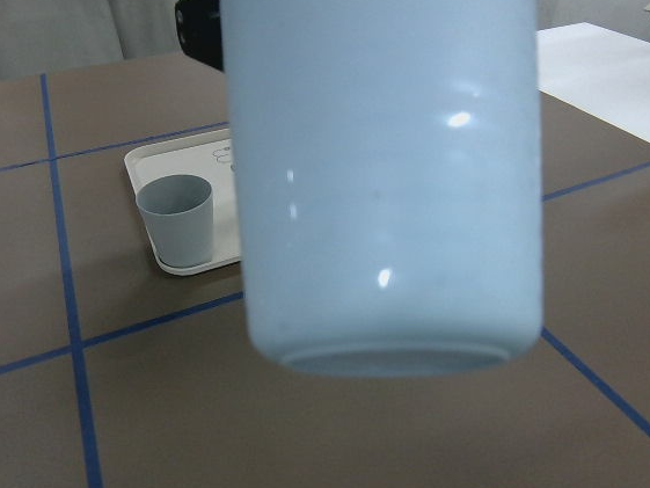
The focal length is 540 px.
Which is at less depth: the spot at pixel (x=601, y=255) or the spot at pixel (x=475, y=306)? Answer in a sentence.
Between the spot at pixel (x=601, y=255) and the spot at pixel (x=475, y=306), the lens is nearest to the spot at pixel (x=475, y=306).
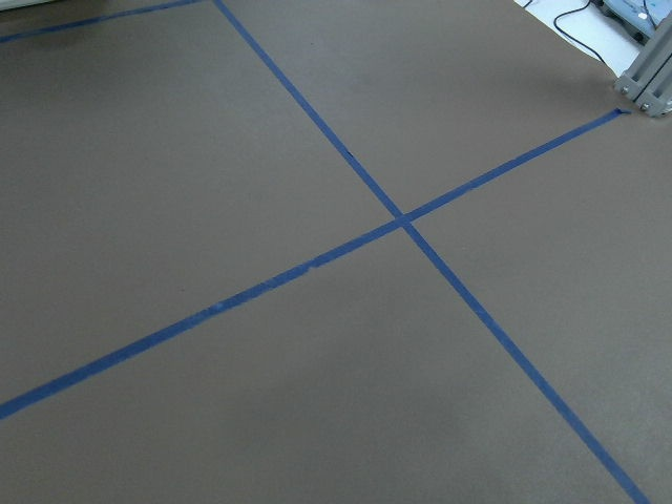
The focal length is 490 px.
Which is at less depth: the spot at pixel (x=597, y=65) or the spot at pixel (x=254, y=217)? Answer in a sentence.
Between the spot at pixel (x=597, y=65) and the spot at pixel (x=254, y=217), the lens is nearest to the spot at pixel (x=254, y=217).
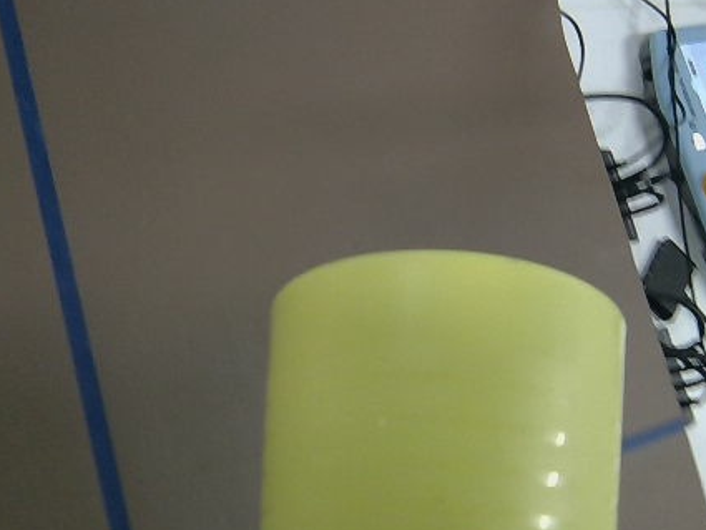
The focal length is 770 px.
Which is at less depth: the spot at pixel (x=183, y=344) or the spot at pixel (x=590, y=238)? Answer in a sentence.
Between the spot at pixel (x=183, y=344) and the spot at pixel (x=590, y=238), the lens is nearest to the spot at pixel (x=183, y=344).
